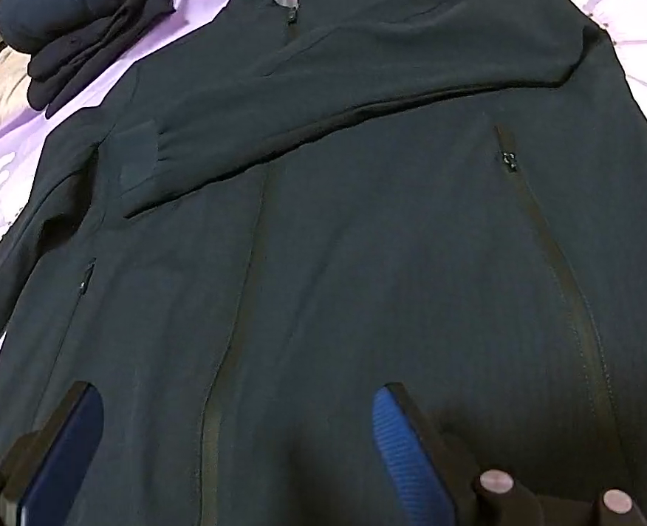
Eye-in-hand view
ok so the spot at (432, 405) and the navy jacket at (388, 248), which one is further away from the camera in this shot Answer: I'd go with the navy jacket at (388, 248).
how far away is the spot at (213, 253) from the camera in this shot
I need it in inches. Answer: The spot at (213, 253) sits about 10.8 inches away.
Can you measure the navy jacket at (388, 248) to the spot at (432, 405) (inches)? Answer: 3.2 inches or so.
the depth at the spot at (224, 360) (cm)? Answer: Looks like 22.1 centimeters.
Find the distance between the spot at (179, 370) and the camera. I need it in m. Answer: The depth is 0.228 meters.
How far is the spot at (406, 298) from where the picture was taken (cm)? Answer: 20.4 centimeters from the camera.
